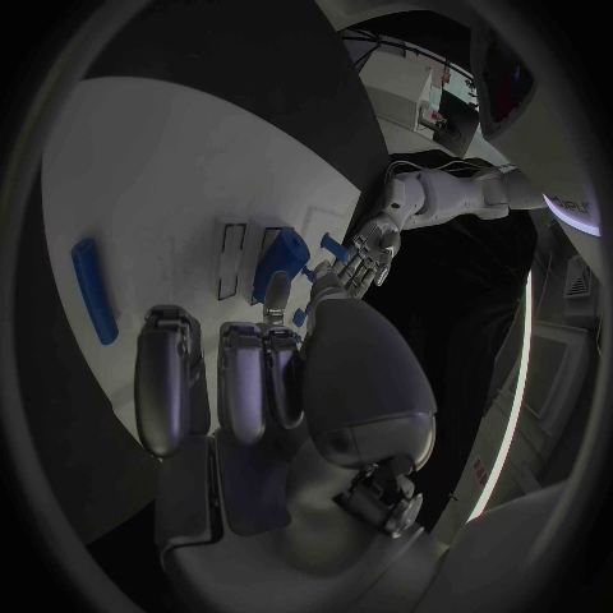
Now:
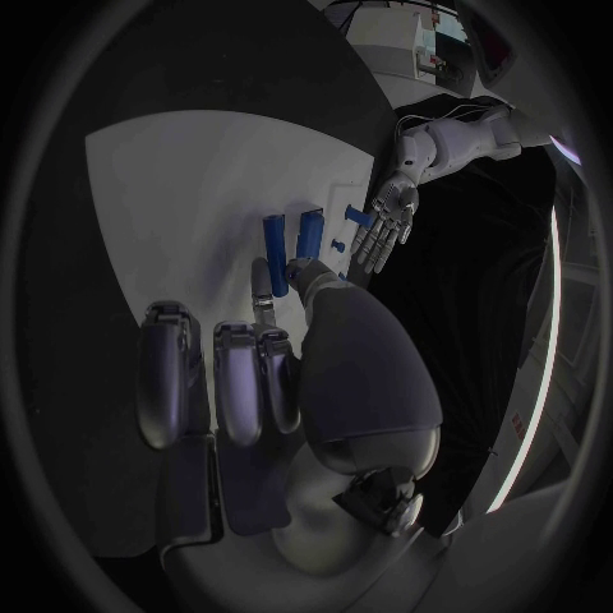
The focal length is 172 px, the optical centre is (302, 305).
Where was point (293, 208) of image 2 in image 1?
[260, 220]
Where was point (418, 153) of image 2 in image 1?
[406, 199]
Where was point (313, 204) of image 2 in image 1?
[284, 222]
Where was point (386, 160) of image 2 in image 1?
[373, 199]
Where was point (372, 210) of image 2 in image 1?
[352, 245]
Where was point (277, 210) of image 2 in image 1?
[242, 218]
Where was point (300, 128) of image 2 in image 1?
[285, 135]
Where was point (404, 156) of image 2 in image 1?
[391, 198]
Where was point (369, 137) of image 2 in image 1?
[360, 170]
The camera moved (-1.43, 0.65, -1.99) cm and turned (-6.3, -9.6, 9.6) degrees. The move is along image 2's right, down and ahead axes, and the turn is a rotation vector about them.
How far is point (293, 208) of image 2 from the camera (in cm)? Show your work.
Match in image 1: (260, 220)
Lens distortion: too large to triangulate
Depth by eye ≈ 16.3 cm
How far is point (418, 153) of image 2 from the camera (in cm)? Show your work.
Match in image 1: (406, 199)
Lens distortion: too large to triangulate
Depth by eye ≈ 26.0 cm
